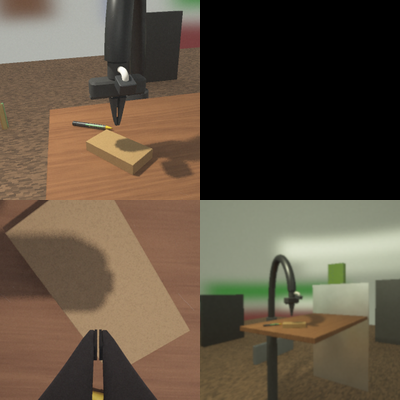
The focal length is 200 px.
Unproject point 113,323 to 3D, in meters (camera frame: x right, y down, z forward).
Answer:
(0.011, 0.020, 0.162)

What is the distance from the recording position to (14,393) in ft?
0.688

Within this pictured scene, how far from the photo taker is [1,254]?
17.2 cm

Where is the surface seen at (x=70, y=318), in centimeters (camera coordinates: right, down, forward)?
(-2.4, 1.6, 16.0)

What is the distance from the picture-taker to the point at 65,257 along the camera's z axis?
14.7 centimetres

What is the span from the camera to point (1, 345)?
0.194 meters

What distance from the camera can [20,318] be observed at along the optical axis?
18.8cm

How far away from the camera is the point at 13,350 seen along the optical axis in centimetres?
19.6

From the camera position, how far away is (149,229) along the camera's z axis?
17.0cm

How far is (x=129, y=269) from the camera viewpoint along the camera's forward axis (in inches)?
5.95

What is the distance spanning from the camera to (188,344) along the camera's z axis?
0.200 m

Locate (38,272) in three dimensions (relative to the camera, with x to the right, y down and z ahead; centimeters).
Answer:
(-4.7, -2.1, 15.0)
